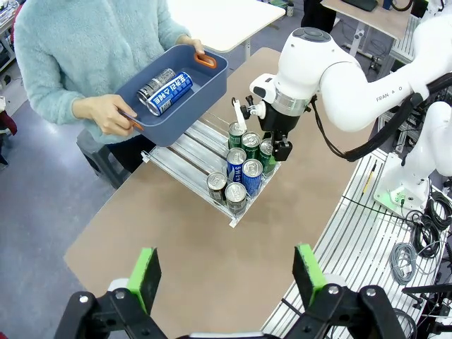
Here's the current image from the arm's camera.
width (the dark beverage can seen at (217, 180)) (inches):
1.7
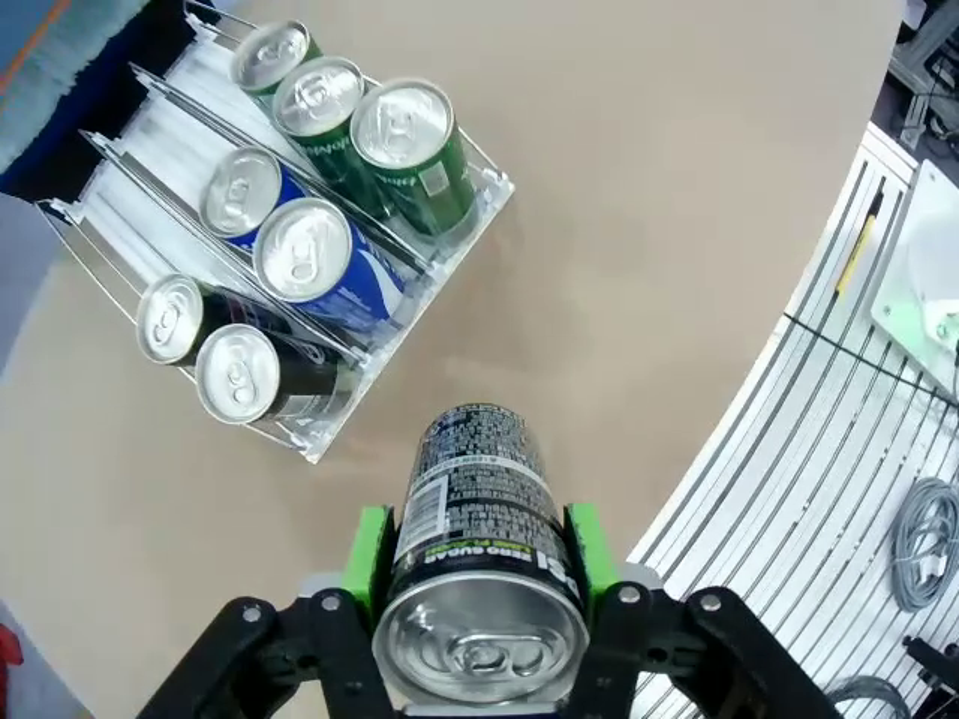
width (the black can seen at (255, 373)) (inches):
1.8
